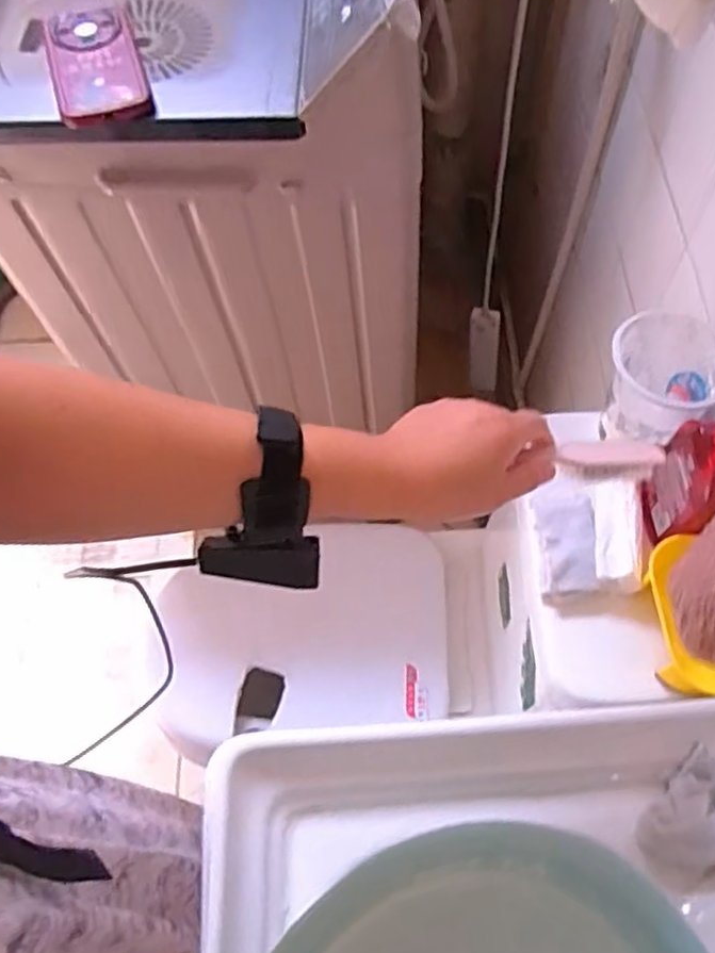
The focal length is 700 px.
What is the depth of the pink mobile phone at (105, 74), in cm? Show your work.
Edges: (84, 11), (109, 122)
Actual size across the line of sight ≈ 11.0 cm
Size in pixels = √((109 - 84)² + (122 - 11)²) = 114 px
Distance from the camera = focal length × actual size / size in pixels = 700 × 11.0 / 114 = 67.5 cm
